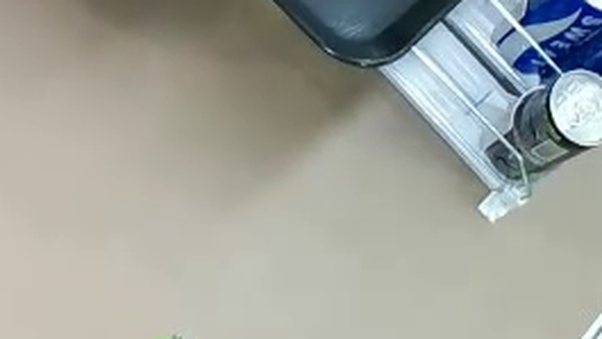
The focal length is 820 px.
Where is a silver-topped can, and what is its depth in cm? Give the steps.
Pixel: (566, 119)
Edge pixels: (536, 90), (566, 159)
Size in the image = sqrt((566 - 536)^2 + (159 - 90)^2) = 75 px
Real size ≈ 5.0 cm
Depth = focal length * real size / size in the image = 820 * 5.0 / 75 = 54.7 cm
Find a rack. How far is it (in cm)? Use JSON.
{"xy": [455, 76], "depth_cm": 64.1}
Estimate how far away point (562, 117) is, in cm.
52.1
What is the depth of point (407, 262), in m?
0.60
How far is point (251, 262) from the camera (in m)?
0.57
